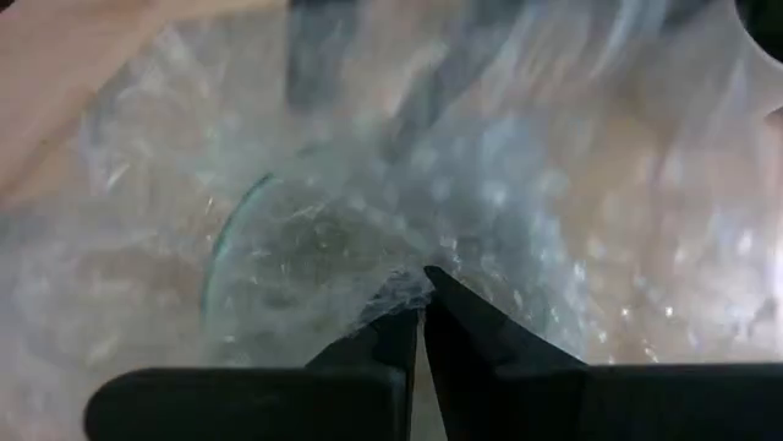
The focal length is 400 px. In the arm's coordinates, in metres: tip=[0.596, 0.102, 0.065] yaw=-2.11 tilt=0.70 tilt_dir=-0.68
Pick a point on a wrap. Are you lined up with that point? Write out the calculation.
Wrap: pixel (410, 276)
Where the gripper would land if lowered vertically: (393, 317)
Offset right in the image ≈ -0.008 m (measured parallel to the ground, though from here the point appears right of the landing spot)
Offset up in the image ≈ 0.001 m
Image right, in the arm's axes = (cos(yaw), sin(yaw)) = (cos(-2.11), sin(-2.11)) = (-0.513, -0.858)
Image up, in the arm's axes = (-sin(yaw), cos(yaw)) = (0.858, -0.513)
Move = offset right × image right + offset up × image up = -0.008 × (-0.513, -0.858) + 0.001 × (0.858, -0.513) = (0.005, 0.006) m
Target = tip + move = (0.596, 0.102) + (0.005, 0.006) = (0.601, 0.108) m
Length of the move = √(0.005² + 0.006²) = 0.008 m
Lined up (within 0.02 m)? 0.008 < 0.02, so yes
